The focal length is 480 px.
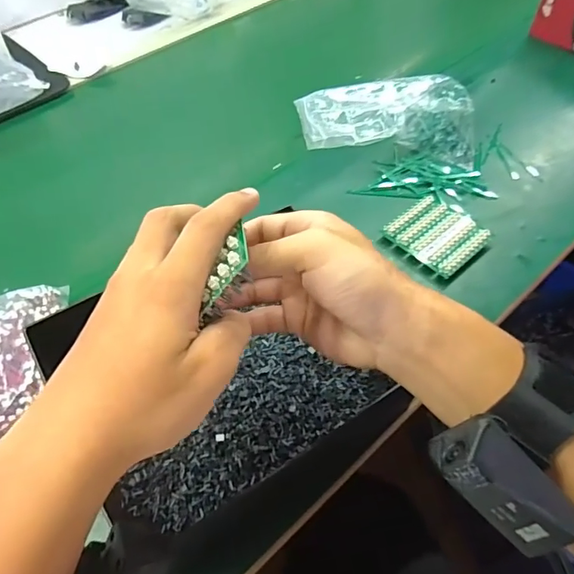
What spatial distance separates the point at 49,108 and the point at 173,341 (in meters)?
0.70

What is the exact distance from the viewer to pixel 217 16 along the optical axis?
3.011ft

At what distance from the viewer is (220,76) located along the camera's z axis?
3.233ft

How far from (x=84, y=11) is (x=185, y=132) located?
28.6cm

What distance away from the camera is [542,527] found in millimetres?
208

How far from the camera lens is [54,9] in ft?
3.03

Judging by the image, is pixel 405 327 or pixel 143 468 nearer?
pixel 405 327

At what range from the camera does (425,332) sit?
240 mm

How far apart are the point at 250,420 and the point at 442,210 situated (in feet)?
1.06

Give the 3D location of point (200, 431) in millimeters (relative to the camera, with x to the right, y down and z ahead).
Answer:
(-61, 102, 330)

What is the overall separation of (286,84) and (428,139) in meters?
0.62

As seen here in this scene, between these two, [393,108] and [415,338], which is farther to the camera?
[393,108]

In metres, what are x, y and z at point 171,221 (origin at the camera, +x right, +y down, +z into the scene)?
(-0.059, -0.033, 0.243)

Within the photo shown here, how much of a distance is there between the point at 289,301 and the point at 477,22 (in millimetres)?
1284

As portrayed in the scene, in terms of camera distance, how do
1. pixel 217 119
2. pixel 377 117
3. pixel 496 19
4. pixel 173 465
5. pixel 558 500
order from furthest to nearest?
pixel 496 19, pixel 217 119, pixel 377 117, pixel 173 465, pixel 558 500

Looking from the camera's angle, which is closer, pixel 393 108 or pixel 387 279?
pixel 387 279

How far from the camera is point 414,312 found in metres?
0.24

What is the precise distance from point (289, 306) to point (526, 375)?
13.3 centimetres

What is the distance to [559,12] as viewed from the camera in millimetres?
731

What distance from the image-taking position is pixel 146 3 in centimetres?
85.4

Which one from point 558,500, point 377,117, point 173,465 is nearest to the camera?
point 558,500

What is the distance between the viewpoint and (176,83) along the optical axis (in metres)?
0.91

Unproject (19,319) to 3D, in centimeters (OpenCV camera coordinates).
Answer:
(-22.9, 2.8, 40.2)
